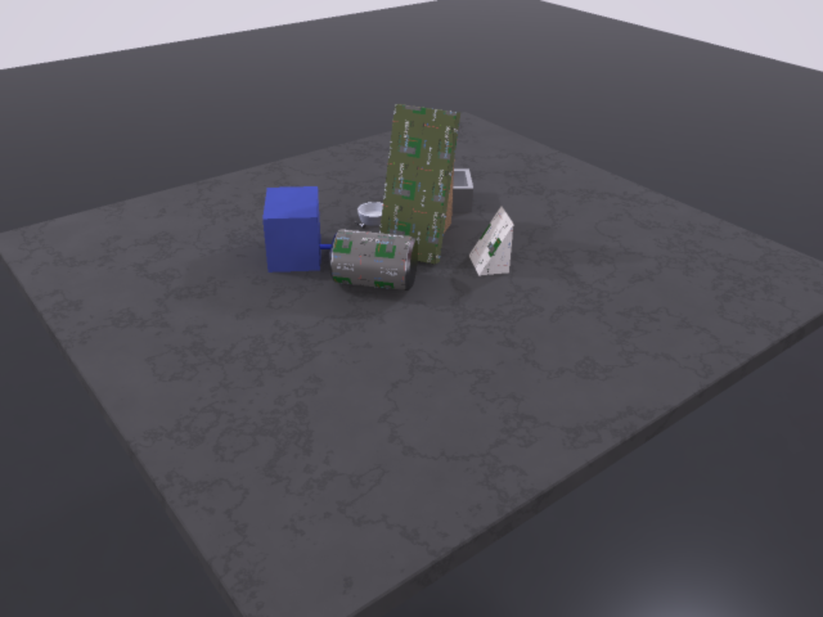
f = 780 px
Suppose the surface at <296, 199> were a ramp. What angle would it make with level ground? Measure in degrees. 0 deg
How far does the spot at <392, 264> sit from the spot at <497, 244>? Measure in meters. 0.163m
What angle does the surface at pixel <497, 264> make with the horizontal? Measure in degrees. 89 deg
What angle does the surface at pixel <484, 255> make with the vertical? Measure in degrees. 29 deg
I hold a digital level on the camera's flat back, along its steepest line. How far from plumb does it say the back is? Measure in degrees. 33 deg
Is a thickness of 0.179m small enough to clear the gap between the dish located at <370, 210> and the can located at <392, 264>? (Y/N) N
